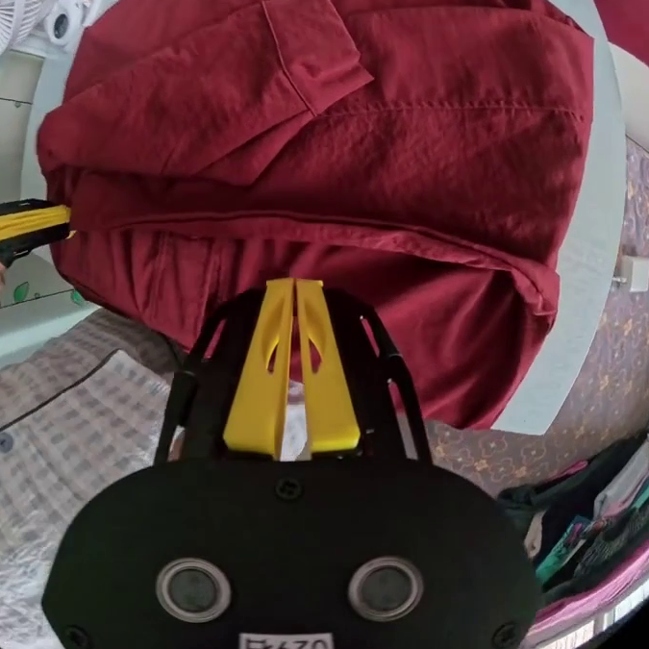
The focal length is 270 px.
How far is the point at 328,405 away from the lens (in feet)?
0.239

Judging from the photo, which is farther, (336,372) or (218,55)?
(218,55)

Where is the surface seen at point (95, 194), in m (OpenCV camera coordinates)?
(-0.248, -0.132, 0.198)

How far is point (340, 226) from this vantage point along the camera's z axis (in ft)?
0.510

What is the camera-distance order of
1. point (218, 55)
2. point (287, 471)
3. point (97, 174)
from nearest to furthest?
point (287, 471), point (218, 55), point (97, 174)

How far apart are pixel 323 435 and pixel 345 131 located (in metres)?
0.182

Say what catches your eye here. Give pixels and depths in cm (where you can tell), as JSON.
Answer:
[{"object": "pale table", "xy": [597, 223]}, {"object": "small white fan", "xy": [6, 7]}, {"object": "red shirt", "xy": [367, 137], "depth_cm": 15.3}]

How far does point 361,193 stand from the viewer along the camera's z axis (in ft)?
0.550

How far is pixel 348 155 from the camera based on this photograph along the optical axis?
0.160 metres

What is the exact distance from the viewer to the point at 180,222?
17.5cm

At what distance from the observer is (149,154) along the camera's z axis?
168 millimetres

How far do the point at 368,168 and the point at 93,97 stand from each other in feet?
0.946

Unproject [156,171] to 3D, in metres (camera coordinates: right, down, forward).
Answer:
(-0.146, -0.130, 0.177)

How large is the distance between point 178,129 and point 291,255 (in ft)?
0.468

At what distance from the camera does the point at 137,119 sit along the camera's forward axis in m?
0.154

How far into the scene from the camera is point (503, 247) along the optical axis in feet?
0.489

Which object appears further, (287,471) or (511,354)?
(511,354)

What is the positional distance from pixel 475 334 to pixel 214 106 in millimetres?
259
